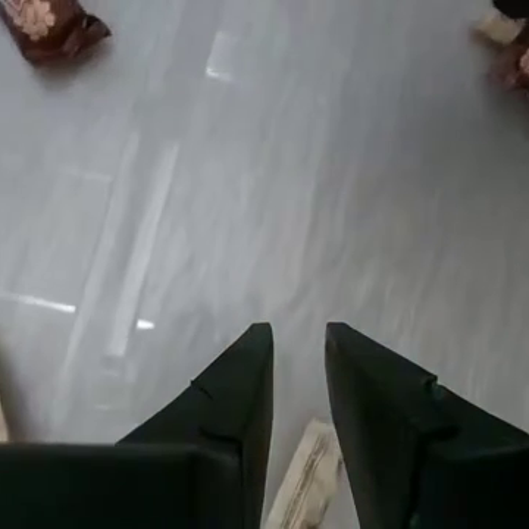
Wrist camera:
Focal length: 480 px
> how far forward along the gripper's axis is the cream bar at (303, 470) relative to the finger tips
Estimated 0.067 m.
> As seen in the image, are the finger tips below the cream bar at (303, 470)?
No.
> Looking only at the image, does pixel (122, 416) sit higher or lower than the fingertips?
Pixel (122, 416) is lower in the image.
